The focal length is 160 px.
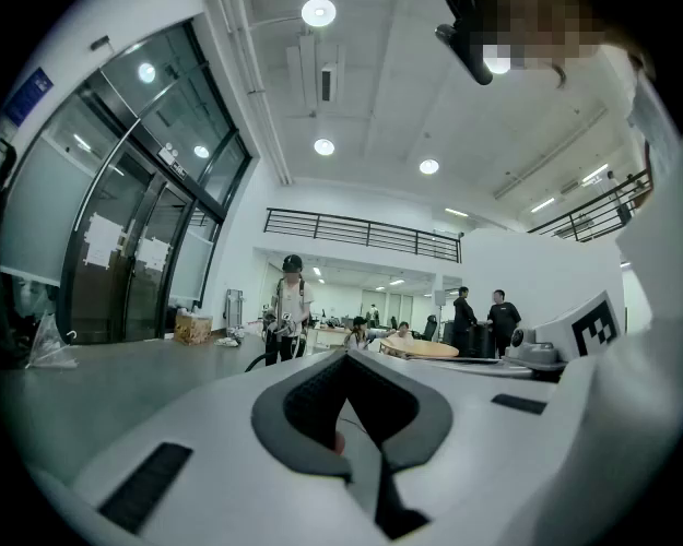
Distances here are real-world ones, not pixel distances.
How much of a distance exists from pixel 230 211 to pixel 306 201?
2.318 m

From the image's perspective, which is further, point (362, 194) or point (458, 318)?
point (362, 194)

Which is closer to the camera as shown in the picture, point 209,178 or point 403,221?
point 209,178

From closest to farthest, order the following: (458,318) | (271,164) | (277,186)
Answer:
(458,318) → (271,164) → (277,186)

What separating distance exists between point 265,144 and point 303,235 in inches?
107.05

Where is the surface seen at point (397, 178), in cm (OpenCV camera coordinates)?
(184.3, -314.5, 485.7)

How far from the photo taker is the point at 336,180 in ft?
15.803

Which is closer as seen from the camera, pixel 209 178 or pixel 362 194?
pixel 209 178

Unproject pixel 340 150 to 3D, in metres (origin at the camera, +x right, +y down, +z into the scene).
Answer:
(-0.046, -3.837, 4.422)

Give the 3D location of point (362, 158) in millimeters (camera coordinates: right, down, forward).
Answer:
(664, -3713, 4683)

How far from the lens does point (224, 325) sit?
10.936 ft

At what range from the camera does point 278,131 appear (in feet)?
11.930

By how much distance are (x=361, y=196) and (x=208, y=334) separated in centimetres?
547.4

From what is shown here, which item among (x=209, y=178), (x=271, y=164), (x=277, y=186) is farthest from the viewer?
(x=277, y=186)

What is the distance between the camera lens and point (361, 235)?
15.413 feet

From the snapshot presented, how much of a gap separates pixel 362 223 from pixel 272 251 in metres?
2.794

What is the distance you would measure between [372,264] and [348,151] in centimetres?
364.5

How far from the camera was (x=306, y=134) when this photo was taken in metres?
3.933

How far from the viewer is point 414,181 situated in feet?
15.879

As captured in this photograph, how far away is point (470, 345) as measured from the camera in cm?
296.2

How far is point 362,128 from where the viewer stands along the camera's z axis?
3648 millimetres

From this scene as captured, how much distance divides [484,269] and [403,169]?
13.602ft

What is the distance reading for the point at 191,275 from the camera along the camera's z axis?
8.534ft
